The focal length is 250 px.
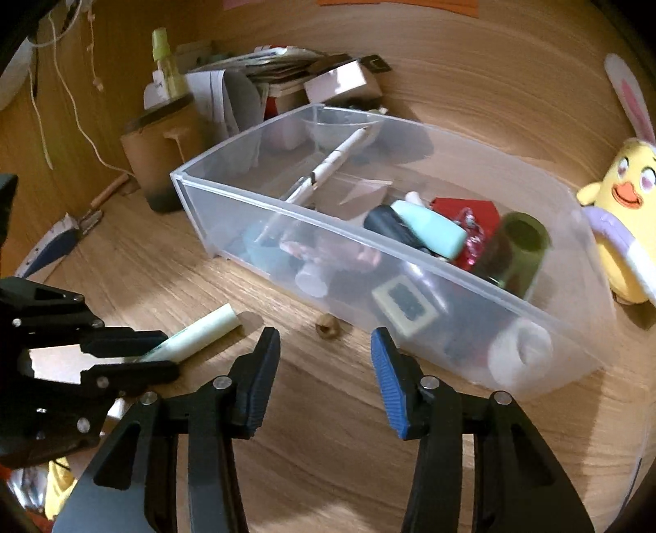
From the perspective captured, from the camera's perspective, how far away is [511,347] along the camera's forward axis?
0.261 ft

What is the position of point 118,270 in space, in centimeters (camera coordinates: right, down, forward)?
(-20.1, -0.2, 18.9)

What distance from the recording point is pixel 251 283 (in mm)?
172

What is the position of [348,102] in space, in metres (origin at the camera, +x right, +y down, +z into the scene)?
(0.029, -0.201, 0.251)

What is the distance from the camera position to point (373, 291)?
108mm

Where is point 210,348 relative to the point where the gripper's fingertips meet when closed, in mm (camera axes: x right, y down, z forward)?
(-71, 11, 12)

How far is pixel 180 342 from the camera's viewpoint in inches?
5.04

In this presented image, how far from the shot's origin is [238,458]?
98mm

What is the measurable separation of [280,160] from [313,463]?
22.4 cm

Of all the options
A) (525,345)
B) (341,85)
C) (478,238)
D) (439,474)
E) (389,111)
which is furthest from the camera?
(389,111)

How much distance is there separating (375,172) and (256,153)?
118 millimetres

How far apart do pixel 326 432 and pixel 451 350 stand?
0.074 metres

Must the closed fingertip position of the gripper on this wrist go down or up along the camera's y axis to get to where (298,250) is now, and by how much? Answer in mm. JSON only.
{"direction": "up", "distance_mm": 47}

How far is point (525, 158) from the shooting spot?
22.1 cm

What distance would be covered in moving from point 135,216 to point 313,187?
0.789 ft

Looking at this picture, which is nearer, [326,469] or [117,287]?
[326,469]

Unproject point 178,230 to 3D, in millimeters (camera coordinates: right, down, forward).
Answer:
(-143, -41, 218)

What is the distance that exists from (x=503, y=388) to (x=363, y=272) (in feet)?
0.355

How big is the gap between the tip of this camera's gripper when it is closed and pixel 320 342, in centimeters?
1.5

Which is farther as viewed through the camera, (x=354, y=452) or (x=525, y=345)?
(x=354, y=452)

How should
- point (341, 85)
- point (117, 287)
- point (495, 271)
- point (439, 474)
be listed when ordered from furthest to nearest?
point (341, 85), point (117, 287), point (495, 271), point (439, 474)

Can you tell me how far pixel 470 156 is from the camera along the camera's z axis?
0.549 ft

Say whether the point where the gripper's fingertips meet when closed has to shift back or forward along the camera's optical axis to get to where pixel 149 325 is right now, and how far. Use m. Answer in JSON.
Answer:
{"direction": "forward", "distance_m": 0.022}

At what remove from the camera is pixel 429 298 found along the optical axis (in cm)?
9.0

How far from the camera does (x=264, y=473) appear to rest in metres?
0.094

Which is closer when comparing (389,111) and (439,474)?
(439,474)

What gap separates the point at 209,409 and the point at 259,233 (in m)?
0.088
